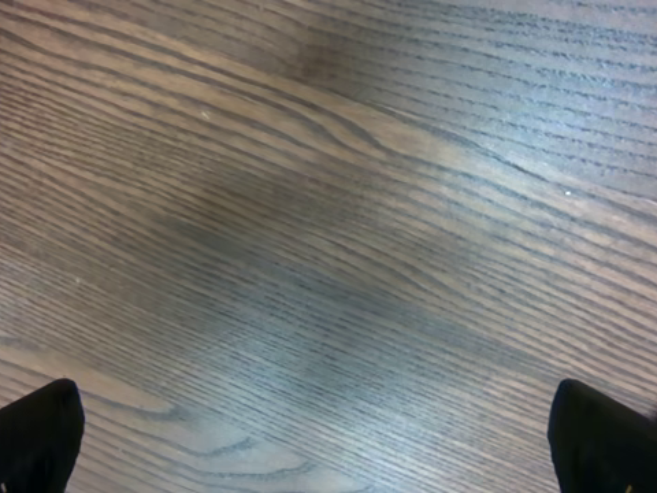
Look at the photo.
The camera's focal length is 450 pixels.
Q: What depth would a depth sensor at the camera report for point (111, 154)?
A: 19.0 centimeters.
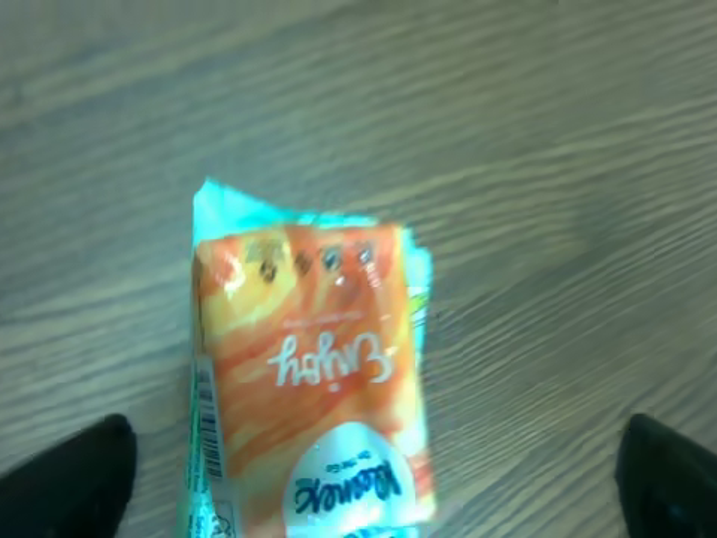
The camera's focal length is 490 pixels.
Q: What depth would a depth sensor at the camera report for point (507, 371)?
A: 27.1 centimeters.
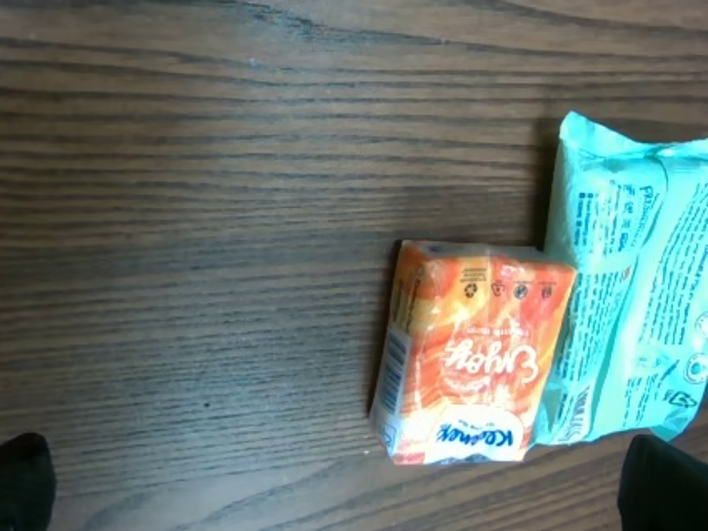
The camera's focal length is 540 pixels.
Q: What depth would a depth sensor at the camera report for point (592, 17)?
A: 17.6 centimeters.
